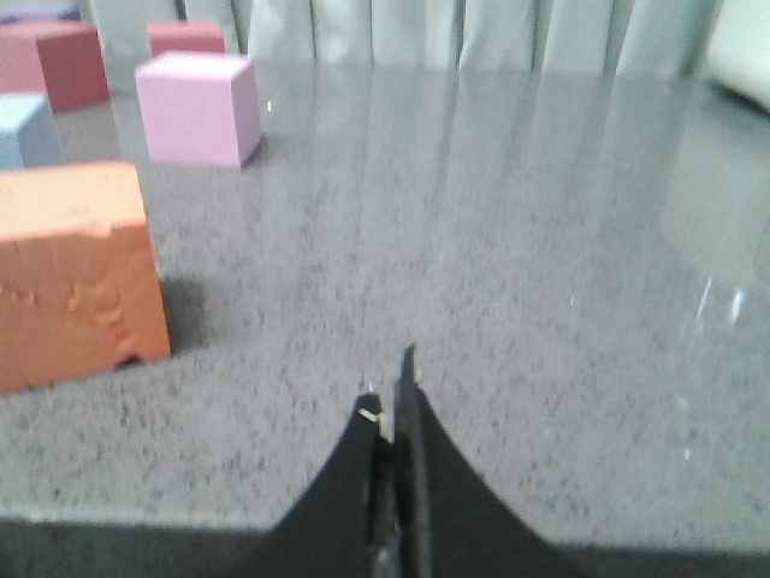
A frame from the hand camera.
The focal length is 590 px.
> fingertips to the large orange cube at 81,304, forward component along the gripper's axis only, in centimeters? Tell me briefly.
The large orange cube at 81,304: 9.6 centimeters.
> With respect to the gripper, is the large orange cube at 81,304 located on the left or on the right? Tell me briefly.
Left.
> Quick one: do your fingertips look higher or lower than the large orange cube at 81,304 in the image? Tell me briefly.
In the image, the fingertips appear lower than the large orange cube at 81,304.
